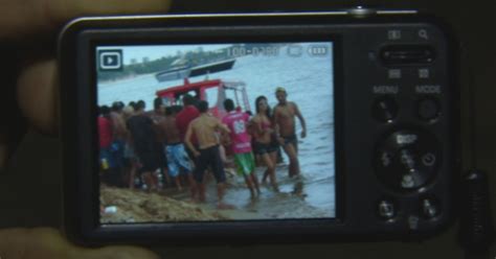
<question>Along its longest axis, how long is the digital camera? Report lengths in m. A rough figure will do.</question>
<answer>0.09</answer>
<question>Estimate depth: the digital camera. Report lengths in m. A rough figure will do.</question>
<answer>0.30</answer>
